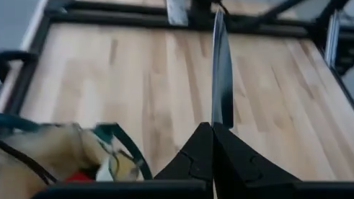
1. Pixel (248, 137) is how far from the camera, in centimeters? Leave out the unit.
47.5
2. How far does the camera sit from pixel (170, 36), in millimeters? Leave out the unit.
608
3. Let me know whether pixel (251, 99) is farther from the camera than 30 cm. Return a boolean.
true
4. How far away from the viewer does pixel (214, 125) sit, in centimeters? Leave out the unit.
10.2
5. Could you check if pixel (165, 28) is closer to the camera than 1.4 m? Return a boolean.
true
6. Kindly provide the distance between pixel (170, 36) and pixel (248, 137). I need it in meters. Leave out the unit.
0.321
